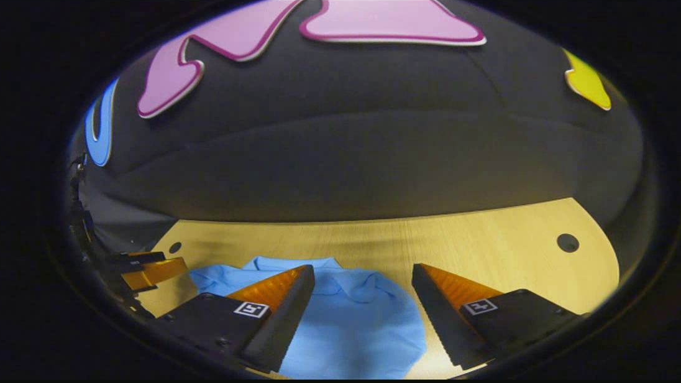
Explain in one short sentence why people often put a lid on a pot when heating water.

A lid traps heat and steam, so the water boils faster.

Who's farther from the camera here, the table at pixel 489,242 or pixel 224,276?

Pixel 224,276.

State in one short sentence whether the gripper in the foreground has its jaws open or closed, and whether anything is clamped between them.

The jaws are open and nothing is clamped between them.

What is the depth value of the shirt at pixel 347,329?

Approximately 16.8 cm.

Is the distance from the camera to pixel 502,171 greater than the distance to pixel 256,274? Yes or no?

No.

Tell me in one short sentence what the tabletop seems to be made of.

The tabletop seems to be made of light-coloured wood or a wood-look laminate.

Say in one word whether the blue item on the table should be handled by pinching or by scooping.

Pinching

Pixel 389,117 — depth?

Approximately 16.9 cm.

